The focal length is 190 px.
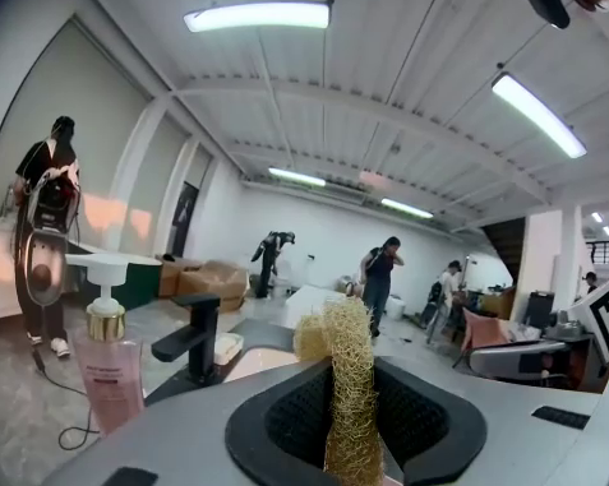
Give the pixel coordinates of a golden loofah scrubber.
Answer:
[351,396]

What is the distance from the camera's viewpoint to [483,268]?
170.18 inches

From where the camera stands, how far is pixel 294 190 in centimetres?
494.6

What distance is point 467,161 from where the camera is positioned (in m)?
2.160

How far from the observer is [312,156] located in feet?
12.278

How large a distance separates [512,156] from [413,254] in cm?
351.1

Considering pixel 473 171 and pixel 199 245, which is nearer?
pixel 473 171

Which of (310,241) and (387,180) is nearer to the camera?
(387,180)

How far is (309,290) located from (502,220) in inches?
160.60

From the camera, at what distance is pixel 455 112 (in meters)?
1.557

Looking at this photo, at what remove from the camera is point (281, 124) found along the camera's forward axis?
8.988ft

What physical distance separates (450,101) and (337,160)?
230.1 cm

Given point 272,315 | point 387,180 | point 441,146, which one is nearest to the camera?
point 441,146

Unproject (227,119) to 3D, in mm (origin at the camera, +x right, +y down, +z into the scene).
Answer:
(-1388, -2126, 3118)

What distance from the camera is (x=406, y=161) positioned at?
285.7cm

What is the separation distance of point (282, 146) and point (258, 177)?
5.701ft

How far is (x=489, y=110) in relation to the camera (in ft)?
4.112

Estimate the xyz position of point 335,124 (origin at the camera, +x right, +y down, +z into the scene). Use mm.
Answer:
(379, -1749, 2623)
